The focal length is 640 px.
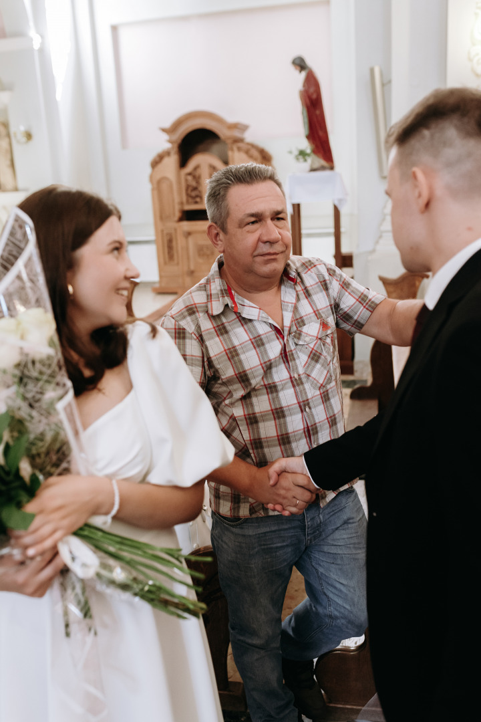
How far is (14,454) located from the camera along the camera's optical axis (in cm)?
109

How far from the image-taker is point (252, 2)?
10672mm

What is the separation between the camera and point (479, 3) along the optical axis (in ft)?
19.4

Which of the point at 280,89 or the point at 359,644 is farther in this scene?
the point at 280,89

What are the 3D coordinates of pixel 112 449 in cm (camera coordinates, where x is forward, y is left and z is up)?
(135, 27, -19)

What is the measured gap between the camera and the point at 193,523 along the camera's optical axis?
8.40ft

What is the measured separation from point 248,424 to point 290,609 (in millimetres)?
1438

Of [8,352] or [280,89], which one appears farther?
[280,89]

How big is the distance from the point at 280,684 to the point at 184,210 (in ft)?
31.6

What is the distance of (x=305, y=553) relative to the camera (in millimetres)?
2166

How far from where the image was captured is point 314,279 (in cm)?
226

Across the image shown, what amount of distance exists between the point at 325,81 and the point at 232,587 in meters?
10.2

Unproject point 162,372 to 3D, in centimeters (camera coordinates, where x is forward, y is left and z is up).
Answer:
(144, 18, -2)

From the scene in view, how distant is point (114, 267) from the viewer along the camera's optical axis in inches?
54.2

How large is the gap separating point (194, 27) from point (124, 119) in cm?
205

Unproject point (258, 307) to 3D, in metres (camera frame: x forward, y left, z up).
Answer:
(2.09, -0.06, 0.17)

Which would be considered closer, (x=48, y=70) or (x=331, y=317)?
(x=331, y=317)

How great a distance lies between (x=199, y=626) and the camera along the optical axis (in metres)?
1.53

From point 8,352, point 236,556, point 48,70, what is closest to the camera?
point 8,352

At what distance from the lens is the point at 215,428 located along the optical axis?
1.46m

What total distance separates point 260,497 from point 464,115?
4.03 feet

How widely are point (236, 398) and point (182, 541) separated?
76 cm

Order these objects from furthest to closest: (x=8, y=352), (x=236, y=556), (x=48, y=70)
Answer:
1. (x=48, y=70)
2. (x=236, y=556)
3. (x=8, y=352)
